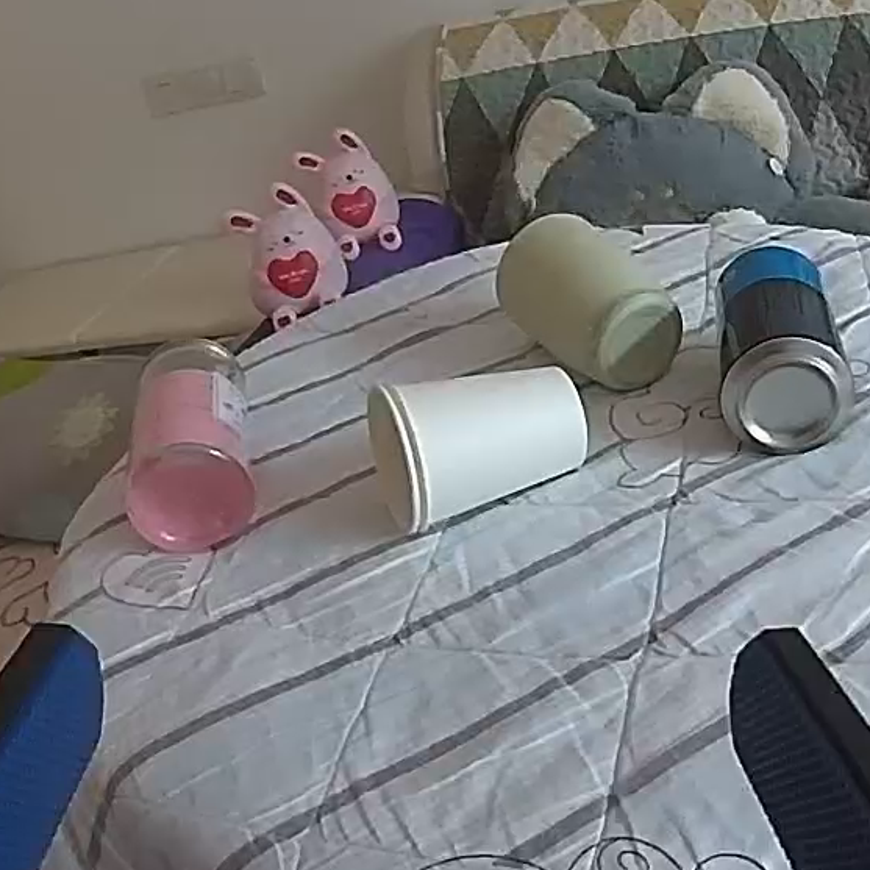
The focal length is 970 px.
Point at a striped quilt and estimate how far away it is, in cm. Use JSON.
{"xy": [416, 831], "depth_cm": 30.9}
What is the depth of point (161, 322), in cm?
155.9
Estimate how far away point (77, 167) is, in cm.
190.1
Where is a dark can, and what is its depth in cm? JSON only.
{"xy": [781, 394], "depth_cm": 42.1}
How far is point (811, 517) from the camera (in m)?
0.390
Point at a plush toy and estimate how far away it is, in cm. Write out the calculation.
Position in the image: (364, 211)
Edge pixels: (329, 152), (382, 247)
Size in the image = sqrt((382 - 329)**2 + (247 - 152)**2) = 109 px
True size ~ 14.3 cm
Depth = focal length * true size / size in the image = 970 * 14.3 / 109 = 127.3 cm
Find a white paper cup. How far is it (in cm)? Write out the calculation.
Position in the image: (459, 442)
Edge pixels: (472, 377), (486, 501)
Size in the image = sqrt((486 - 472)**2 + (501 - 377)**2) = 125 px
True size ~ 5.8 cm
Depth = focal length * true size / size in the image = 970 * 5.8 / 125 = 45.0 cm
